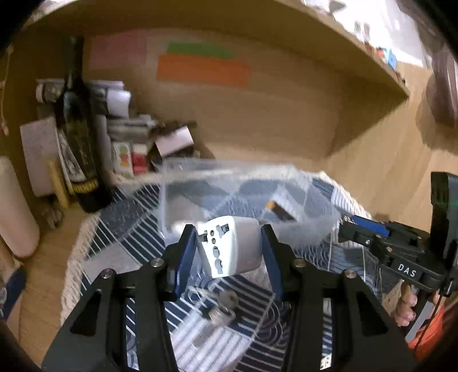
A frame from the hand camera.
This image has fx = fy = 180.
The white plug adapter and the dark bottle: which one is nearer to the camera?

white plug adapter

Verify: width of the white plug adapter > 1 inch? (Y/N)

Y.

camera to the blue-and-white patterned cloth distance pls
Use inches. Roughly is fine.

9

